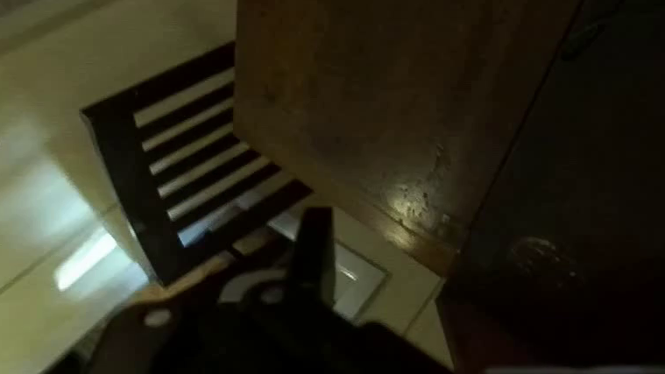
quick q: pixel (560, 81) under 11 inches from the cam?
no
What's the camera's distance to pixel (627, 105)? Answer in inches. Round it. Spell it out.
nineteen inches
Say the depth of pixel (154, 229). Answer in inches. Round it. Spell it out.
forty-one inches
